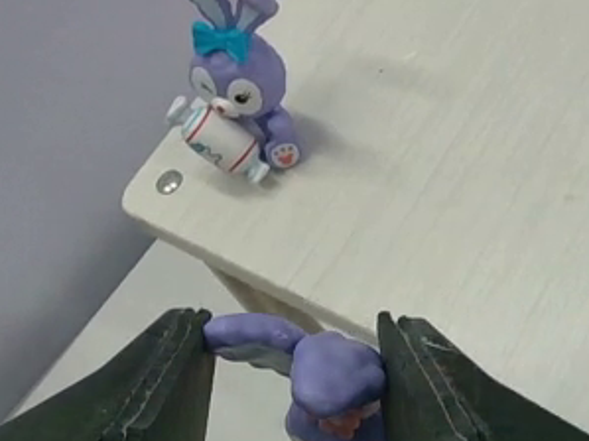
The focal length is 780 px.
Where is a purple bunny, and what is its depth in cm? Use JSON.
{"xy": [235, 65], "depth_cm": 27.5}
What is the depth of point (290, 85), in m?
0.334
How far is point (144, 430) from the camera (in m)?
0.086
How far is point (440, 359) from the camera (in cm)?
11.2
